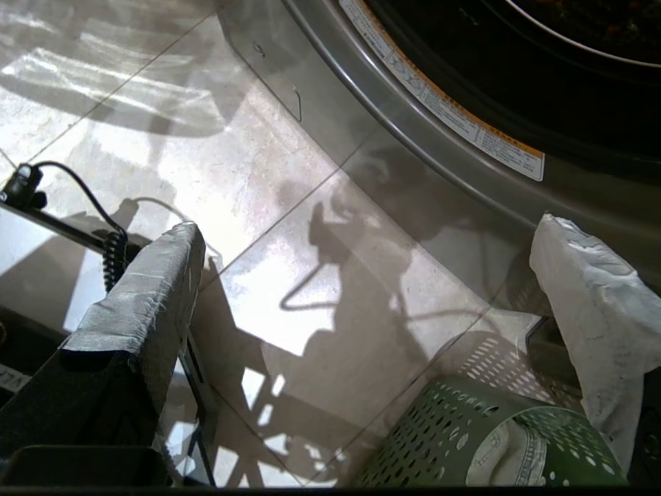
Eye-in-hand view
the spot at [145, 38] distance from lens - 0.686 m
farther target (the spot at [86, 94], the spot at [23, 265]) - the spot at [86, 94]
the spot at [257, 228] compared to the spot at [1, 386], nearer - the spot at [1, 386]
